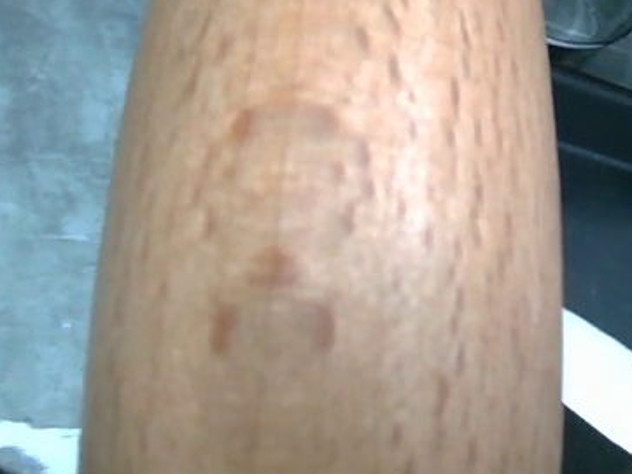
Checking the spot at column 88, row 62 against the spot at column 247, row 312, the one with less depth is the spot at column 247, row 312.
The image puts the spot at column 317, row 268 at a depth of 45 mm.
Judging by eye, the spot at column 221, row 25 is 54 mm from the camera.
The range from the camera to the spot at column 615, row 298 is 250 mm.
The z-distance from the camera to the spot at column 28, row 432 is 197 mm.
